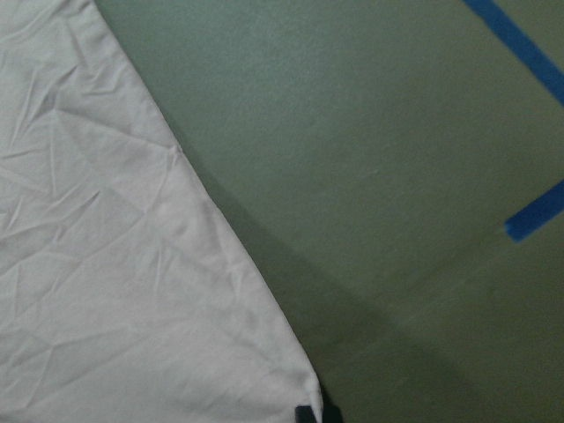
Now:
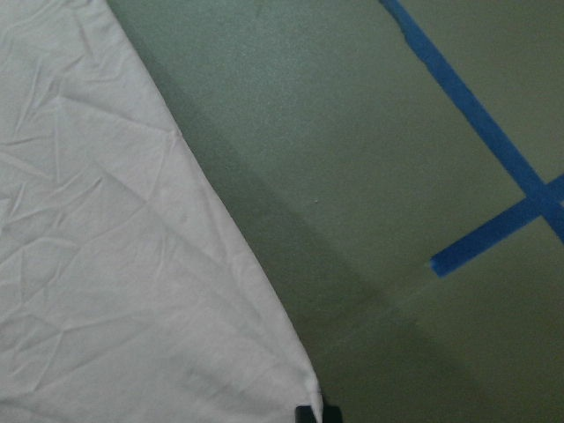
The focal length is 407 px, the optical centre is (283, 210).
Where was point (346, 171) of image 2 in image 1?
[405, 138]
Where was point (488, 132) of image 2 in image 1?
[556, 85]
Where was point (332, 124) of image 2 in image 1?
[386, 90]
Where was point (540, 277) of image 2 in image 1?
out of view
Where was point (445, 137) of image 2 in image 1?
[509, 93]
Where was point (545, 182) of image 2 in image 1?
out of view
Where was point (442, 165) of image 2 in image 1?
[509, 124]
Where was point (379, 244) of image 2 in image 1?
[447, 212]
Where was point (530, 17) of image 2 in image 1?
out of view
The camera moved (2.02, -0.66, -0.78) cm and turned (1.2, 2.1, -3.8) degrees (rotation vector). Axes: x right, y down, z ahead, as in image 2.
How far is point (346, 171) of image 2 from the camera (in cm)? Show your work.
In image 1: (405, 138)
Lens distortion: small
Corrected for the turn = (405, 138) rotated by (-1.2, -2.1, 3.8) degrees = (393, 155)
Parallax in x = 393 - 346 = 47 px
Pixels from centre = 393 - 283 = 110 px
Depth = (focal length × move right - pixels from centre × move ahead) / parallax = (407 × 2.02 - 110 × (-0.78)) / 47 = (822.14 - (-85.8)) / 47 = 907.94 / 47 = 19.3 cm
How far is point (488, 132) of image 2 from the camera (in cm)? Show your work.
In image 1: (556, 85)
Lens distortion: small
Corrected for the turn = (556, 85) rotated by (-1.2, -2.1, 3.8) degrees = (541, 114)
Parallax in x = 541 - 488 = 53 px
Pixels from centre = 541 - 283 = 258 px
Depth = (focal length × move right - pixels from centre × move ahead) / parallax = (407 × 2.02 - 258 × (-0.78)) / 53 = (822.14 - (-201.24)) / 53 = 1023.38 / 53 = 19.3 cm
